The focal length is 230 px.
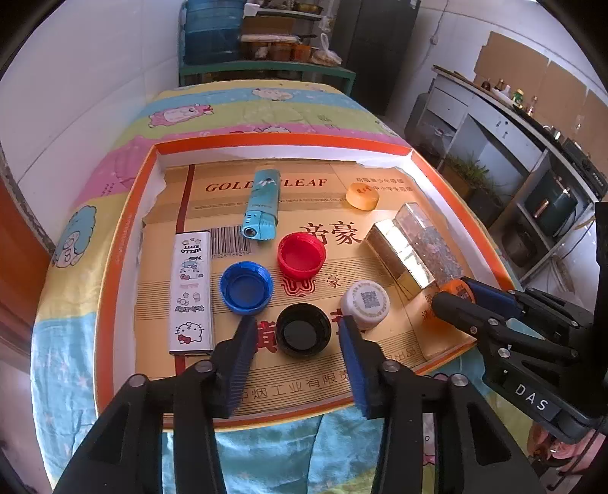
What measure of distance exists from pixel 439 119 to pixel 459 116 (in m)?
0.20

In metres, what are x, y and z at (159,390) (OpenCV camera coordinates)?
(-0.050, 0.047, 0.064)

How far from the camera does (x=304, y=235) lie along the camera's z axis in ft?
0.49

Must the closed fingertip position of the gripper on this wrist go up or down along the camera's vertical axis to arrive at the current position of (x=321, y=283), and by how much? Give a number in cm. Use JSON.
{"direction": "up", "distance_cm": 2.0}

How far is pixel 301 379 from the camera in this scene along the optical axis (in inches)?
4.52

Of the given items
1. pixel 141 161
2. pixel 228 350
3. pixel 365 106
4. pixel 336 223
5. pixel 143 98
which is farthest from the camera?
pixel 365 106

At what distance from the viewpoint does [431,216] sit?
8.49 inches

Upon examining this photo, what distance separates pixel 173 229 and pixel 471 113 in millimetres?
1424

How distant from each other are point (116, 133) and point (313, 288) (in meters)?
0.39

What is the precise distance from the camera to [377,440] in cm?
9.8

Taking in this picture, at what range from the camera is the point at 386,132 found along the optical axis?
1.173ft

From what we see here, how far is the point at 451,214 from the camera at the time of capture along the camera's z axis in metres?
0.21

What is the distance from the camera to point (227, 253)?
0.15 m

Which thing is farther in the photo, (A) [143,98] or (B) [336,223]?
(A) [143,98]

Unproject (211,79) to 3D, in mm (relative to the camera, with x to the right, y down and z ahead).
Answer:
(-642, -1311, 1239)

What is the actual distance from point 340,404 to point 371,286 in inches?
3.00

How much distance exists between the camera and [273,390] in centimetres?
10.9

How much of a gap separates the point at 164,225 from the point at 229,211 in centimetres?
5.1

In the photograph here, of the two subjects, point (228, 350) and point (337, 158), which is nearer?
point (228, 350)

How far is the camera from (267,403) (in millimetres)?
104

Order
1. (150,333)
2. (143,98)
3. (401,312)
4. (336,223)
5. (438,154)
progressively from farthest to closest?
(438,154) > (143,98) > (336,223) > (401,312) > (150,333)

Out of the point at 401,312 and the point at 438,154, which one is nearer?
the point at 401,312

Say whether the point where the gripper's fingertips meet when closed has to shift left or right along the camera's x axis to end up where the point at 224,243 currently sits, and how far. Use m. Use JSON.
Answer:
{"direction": "left", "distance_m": 0.050}

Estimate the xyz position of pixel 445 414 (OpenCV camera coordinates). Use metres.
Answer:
(0.049, 0.052, 0.055)

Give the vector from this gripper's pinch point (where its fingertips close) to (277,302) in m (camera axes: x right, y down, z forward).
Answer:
(-0.013, -0.010, 0.007)

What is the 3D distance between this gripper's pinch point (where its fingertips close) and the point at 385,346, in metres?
0.06

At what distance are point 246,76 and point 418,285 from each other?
5.877 feet
